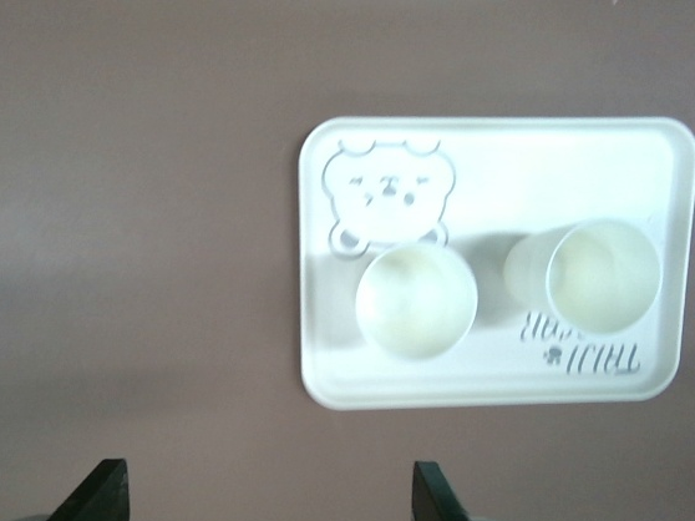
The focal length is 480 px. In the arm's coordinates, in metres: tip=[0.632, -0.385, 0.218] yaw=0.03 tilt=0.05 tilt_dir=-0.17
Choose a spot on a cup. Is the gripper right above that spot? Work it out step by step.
Cup: at (416, 299)
Spot straight below the gripper: (275, 355)
Gap right in the image ~ 0.112 m
Gap up in the image ~ 0.043 m
Image right, in the arm's axes = (cos(yaw), sin(yaw)) = (cos(0.03), sin(0.03)) = (1.000, 0.030)
Image up, in the arm's axes = (-sin(yaw), cos(yaw)) = (-0.030, 1.000)
Move = gap right * image right + gap up * image up = 0.112 * (1.000, 0.030) + 0.043 * (-0.030, 1.000) = (0.111, 0.046) m
New position = tip + move = (0.632, -0.385) + (0.111, 0.046) = (0.743, -0.339) m
Length of the move = sqrt(0.111**2 + 0.046**2) = 0.120 m
Lined up (within 0.02 m)? 0.120 >= 0.02, so no
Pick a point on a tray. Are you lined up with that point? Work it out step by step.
Tray: at (491, 181)
Spot straight below the gripper: (275, 355)
Gap right in the image ~ 0.171 m
Gap up in the image ~ 0.134 m
Image right, in the arm's axes = (cos(yaw), sin(yaw)) = (cos(0.03), sin(0.03)) = (1.000, 0.030)
Image up, in the arm's axes = (-sin(yaw), cos(yaw)) = (-0.030, 1.000)
Move = gap right * image right + gap up * image up = 0.171 * (1.000, 0.030) + 0.134 * (-0.030, 1.000) = (0.167, 0.139) m
New position = tip + move = (0.632, -0.385) + (0.167, 0.139) = (0.799, -0.246) m
Length of the move = sqrt(0.167**2 + 0.139**2) = 0.217 m
Lined up (within 0.02 m)? 0.217 >= 0.02, so no
